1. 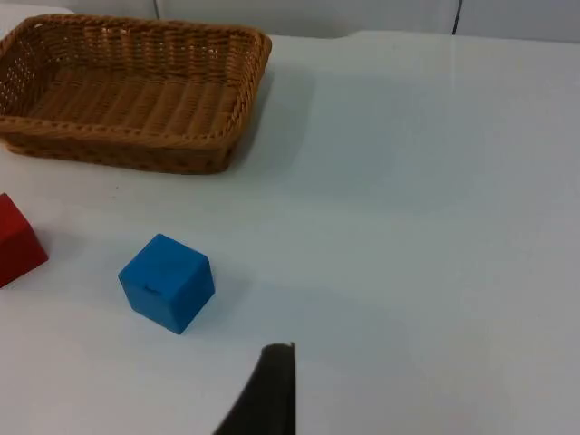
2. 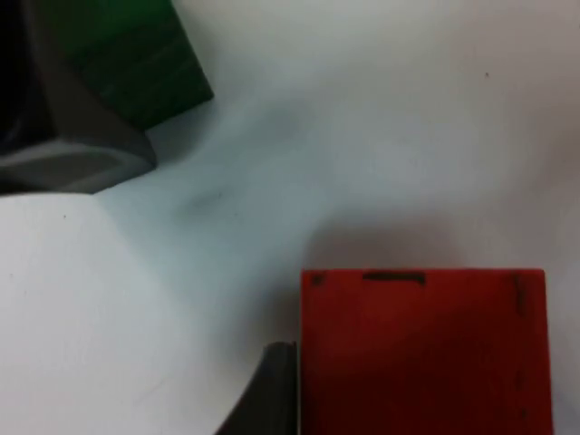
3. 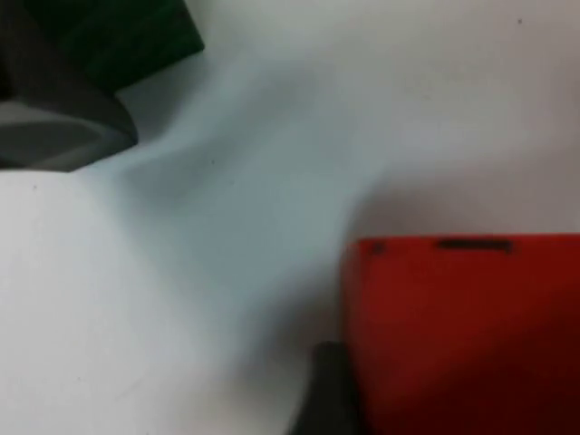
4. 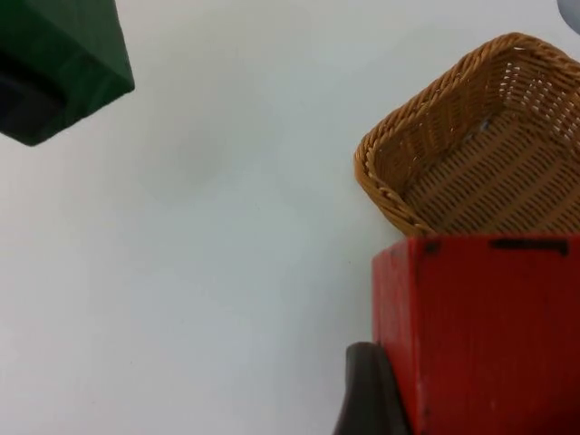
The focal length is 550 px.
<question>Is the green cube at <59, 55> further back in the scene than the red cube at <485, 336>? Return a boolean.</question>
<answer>True</answer>
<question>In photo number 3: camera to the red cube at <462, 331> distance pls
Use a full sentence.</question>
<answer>The distance from the camera to the red cube at <462, 331> comes out to 8.7cm.</answer>
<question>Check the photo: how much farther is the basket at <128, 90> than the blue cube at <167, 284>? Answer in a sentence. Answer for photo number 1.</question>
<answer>Taking the blue cube at <167, 284> as the reference, the basket at <128, 90> is farther away by 21.7cm.</answer>
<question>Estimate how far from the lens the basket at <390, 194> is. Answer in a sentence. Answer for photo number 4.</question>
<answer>The estimated depth of the basket at <390, 194> from the camera is 37.2cm.</answer>
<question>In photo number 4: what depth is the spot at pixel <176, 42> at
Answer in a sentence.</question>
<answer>Seen from the camera, the spot at pixel <176, 42> lies at a depth of 50.7cm.</answer>
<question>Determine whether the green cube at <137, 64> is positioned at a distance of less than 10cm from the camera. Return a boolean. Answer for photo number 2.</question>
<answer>False</answer>
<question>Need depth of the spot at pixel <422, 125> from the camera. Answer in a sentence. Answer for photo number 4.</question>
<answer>The estimated depth of the spot at pixel <422, 125> from the camera is 41.3cm.</answer>
